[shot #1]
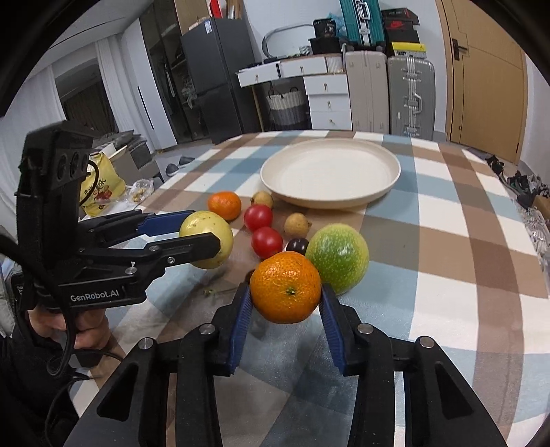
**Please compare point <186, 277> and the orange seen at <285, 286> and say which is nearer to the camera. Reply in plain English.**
Of the two, point <186, 277> and the orange seen at <285, 286>, the one nearest the camera is the orange seen at <285, 286>.

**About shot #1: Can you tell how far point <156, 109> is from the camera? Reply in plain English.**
Point <156, 109> appears at a camera distance of 96 in.

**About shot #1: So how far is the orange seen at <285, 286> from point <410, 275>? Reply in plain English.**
The Euclidean distance from the orange seen at <285, 286> to point <410, 275> measures 5 in.

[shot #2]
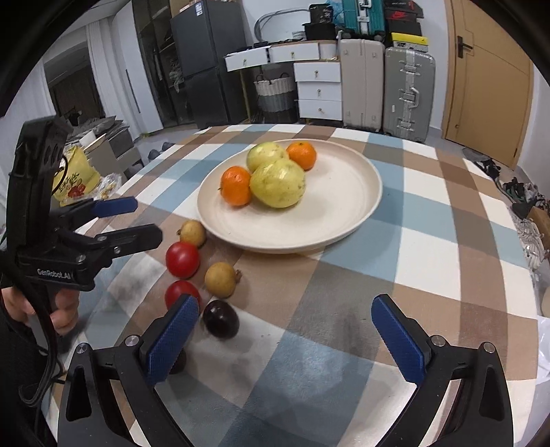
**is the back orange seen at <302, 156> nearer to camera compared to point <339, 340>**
No

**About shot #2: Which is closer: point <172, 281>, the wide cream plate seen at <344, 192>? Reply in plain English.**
Of point <172, 281> and the wide cream plate seen at <344, 192>, nearest the camera position is point <172, 281>.

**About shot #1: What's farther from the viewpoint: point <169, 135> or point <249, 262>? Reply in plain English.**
Out of point <169, 135> and point <249, 262>, the one further from the camera is point <169, 135>.

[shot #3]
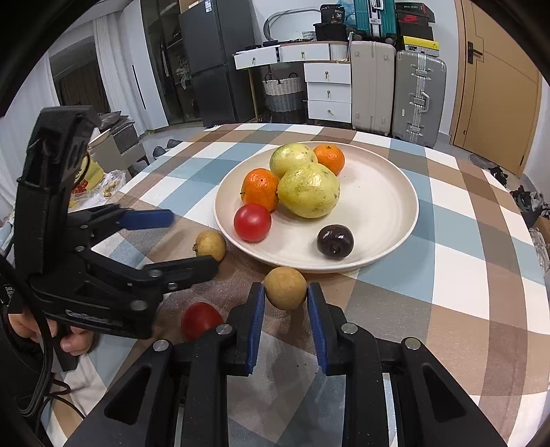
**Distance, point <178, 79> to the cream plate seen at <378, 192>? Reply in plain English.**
Point <178, 79> and the cream plate seen at <378, 192> are 118 in apart.

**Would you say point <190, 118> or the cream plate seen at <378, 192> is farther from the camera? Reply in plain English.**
Ranking point <190, 118> and the cream plate seen at <378, 192> by depth, the farther comes out as point <190, 118>.

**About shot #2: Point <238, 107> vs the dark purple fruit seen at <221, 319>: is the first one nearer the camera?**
No

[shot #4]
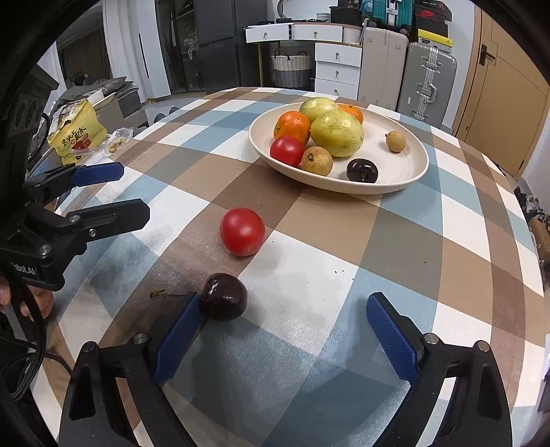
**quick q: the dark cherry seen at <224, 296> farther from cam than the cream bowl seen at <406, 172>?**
No

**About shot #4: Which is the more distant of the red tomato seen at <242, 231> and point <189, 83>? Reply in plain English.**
Of the red tomato seen at <242, 231> and point <189, 83>, the more distant from the viewpoint is point <189, 83>.

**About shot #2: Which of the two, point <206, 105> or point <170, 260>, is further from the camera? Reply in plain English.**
Of the two, point <206, 105> and point <170, 260>, the farther is point <206, 105>.

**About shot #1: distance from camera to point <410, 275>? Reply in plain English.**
The estimated depth of point <410, 275> from the camera is 7 in.

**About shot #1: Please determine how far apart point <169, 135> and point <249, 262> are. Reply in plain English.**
Taking depth into account, point <169, 135> and point <249, 262> are 141 in apart.

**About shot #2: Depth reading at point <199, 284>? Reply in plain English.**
The scene depth at point <199, 284> is 7 in.

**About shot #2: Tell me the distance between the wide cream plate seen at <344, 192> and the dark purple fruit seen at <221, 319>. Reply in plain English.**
Measured point to point, the wide cream plate seen at <344, 192> and the dark purple fruit seen at <221, 319> are 7 in apart.

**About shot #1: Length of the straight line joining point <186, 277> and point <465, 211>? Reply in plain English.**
The straight-line distance between point <186, 277> and point <465, 211> is 15 in.

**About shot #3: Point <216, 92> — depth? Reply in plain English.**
The range from the camera to point <216, 92> is 69 in.

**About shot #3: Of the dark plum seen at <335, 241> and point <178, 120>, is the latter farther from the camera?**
Yes

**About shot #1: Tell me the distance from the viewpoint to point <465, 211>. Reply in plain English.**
Point <465, 211> is at a depth of 8 in.

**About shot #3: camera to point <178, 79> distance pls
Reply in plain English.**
The scene depth at point <178, 79> is 75 in.

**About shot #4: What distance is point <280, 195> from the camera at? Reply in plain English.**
Seen from the camera, point <280, 195> lies at a depth of 8 in.

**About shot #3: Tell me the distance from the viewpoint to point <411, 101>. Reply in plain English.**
Looking through the camera, point <411, 101> is about 42 in away.

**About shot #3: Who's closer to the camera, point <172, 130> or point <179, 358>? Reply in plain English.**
Weighing point <172, 130> against point <179, 358> for camera distance, the nearer is point <179, 358>.

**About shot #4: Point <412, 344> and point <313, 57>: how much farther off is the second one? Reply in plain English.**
The depth of point <313, 57> minus the depth of point <412, 344> comes out to 52 in.

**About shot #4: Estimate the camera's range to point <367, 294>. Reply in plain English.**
Point <367, 294> appears at a camera distance of 5 in.

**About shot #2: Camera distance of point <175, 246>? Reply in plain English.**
The distance between the lens and point <175, 246> is 7 in.

